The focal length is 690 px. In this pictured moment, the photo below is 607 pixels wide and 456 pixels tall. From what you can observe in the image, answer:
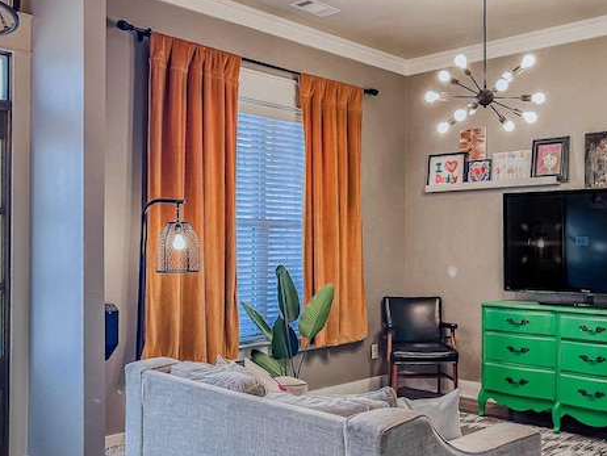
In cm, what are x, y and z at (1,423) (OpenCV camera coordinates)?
(-160, 104, 366)

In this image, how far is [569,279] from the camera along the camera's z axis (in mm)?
4876

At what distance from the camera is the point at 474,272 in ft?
18.5

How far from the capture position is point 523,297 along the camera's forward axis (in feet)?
17.5

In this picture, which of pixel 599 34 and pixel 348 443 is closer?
pixel 348 443

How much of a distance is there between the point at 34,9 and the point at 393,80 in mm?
3189

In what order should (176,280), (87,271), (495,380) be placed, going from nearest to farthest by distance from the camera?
(87,271) < (176,280) < (495,380)

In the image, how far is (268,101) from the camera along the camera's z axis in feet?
16.5

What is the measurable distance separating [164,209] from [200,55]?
1.04 meters

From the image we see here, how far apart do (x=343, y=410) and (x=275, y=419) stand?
236 mm

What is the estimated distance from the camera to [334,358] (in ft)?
18.0

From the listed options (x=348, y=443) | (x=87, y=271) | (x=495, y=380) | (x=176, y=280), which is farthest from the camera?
(x=495, y=380)

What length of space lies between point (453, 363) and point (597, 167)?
5.84ft

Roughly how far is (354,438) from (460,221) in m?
3.94

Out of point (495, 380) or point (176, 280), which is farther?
point (495, 380)

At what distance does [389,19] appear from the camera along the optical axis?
16.4 ft

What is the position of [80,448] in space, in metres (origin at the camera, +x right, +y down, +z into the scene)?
(-1.07, 1.07, 3.31)

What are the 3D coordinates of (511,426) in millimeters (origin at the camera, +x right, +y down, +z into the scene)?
(772, 735, 2512)

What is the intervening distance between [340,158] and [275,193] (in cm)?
70

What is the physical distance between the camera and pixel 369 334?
582cm

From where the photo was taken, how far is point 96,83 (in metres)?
3.41

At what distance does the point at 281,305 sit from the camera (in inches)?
186

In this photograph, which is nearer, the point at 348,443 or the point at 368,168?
the point at 348,443
